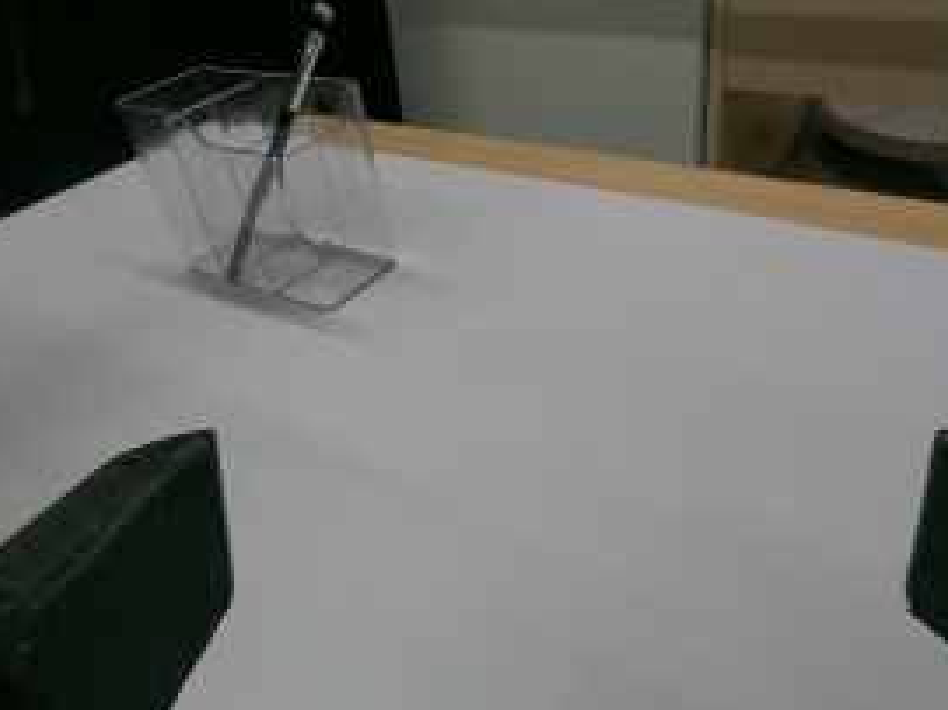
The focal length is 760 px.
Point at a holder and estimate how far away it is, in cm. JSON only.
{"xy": [306, 215], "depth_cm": 37.3}
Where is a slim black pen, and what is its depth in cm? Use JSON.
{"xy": [267, 173], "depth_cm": 35.9}
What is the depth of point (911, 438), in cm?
28.3
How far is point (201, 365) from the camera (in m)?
0.377
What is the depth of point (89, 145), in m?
1.154
